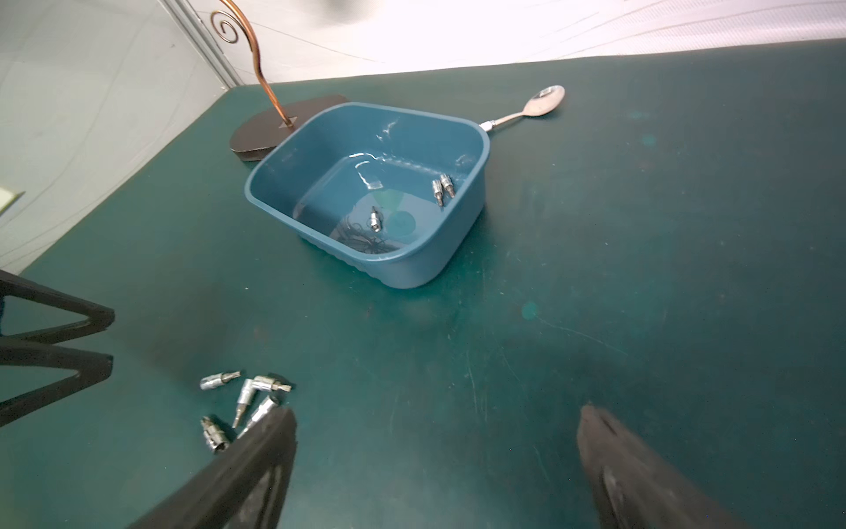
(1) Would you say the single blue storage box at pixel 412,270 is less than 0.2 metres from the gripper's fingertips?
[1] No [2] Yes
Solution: [2] Yes
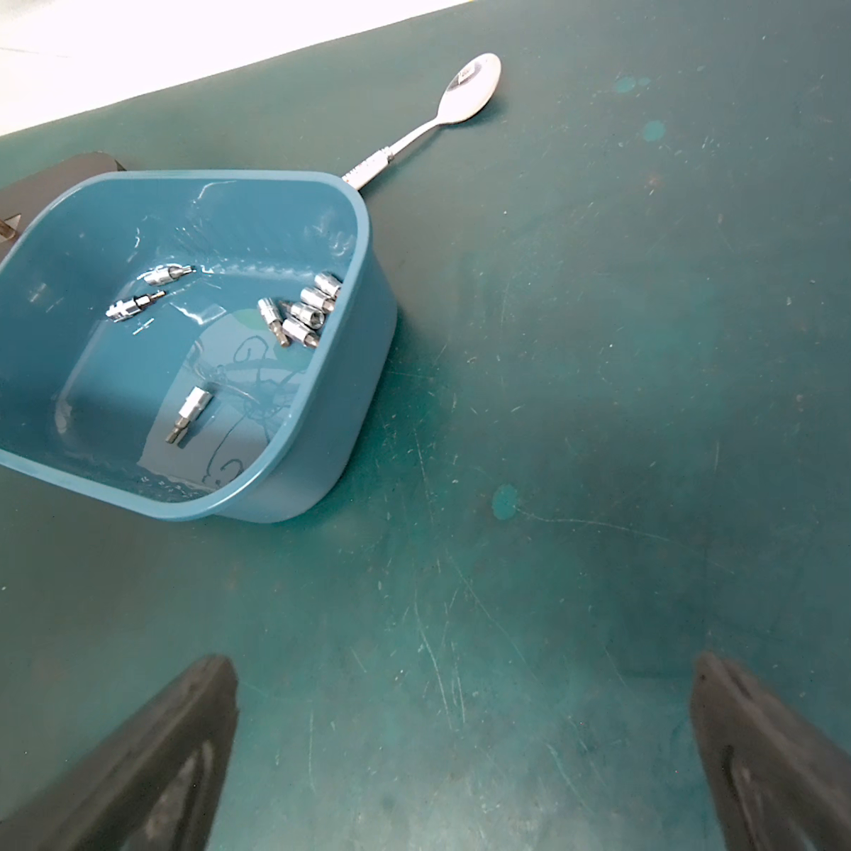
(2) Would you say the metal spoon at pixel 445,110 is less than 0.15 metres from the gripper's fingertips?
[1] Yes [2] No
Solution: [2] No
